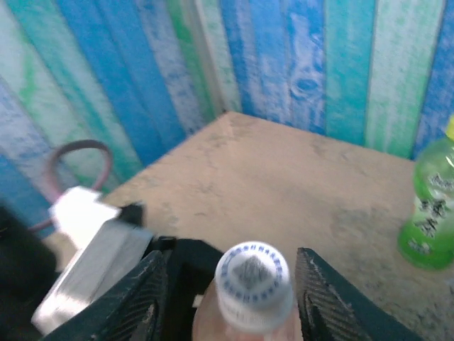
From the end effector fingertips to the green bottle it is 13.7 inches.
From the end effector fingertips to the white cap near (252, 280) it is 0.5 inches.
